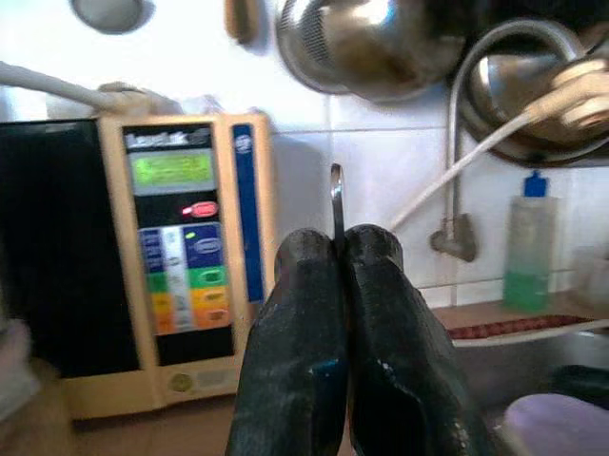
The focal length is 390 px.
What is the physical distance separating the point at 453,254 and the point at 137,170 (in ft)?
1.361

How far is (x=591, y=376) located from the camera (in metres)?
0.514

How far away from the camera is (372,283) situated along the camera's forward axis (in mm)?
73

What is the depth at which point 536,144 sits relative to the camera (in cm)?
51.1

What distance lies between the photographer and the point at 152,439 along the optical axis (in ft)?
1.140

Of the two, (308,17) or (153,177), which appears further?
(308,17)

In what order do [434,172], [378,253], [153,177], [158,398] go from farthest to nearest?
[434,172], [158,398], [153,177], [378,253]

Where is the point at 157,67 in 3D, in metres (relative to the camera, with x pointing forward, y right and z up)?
(0.448, -0.176, 0.190)

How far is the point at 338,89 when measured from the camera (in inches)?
19.13

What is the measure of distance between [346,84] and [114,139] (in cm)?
26.2

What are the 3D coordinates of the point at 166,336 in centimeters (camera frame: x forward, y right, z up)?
(34.4, -12.7, -9.8)

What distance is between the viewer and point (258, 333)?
65 millimetres

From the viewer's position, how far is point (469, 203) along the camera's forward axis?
0.574m

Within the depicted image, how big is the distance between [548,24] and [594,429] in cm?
48.2

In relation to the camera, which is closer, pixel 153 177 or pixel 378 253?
pixel 378 253

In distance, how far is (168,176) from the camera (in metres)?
0.319

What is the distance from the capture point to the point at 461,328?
1.742 feet

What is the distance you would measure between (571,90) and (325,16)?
0.831 feet

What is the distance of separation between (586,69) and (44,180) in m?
0.479

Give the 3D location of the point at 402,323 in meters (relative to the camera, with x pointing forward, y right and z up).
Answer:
(0.064, 0.016, -0.016)

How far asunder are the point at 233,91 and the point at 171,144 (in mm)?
188

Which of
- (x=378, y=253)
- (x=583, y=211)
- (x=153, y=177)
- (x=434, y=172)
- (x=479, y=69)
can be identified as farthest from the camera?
(x=583, y=211)
